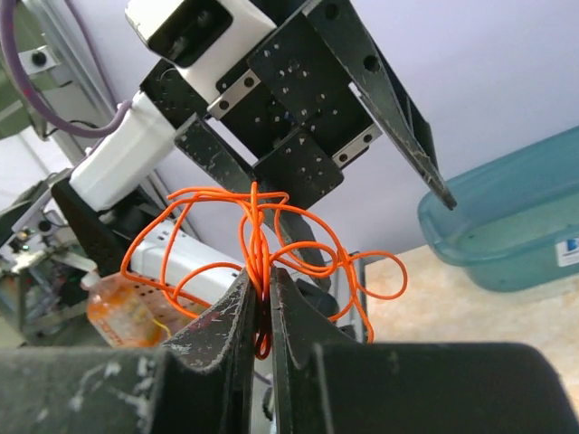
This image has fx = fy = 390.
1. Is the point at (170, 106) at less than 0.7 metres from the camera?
yep
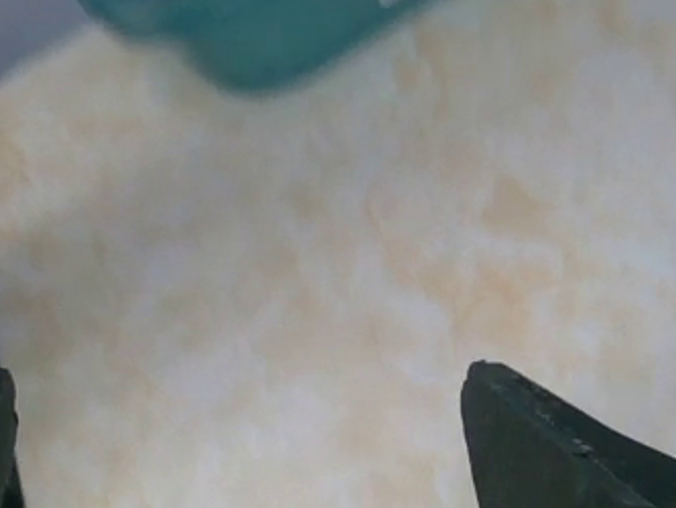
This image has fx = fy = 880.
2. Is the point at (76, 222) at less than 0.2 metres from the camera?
nope
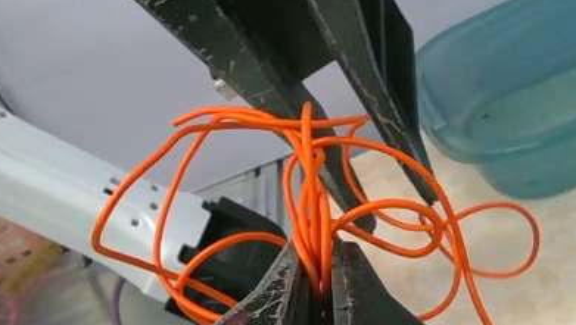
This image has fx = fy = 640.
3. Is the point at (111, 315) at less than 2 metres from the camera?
yep
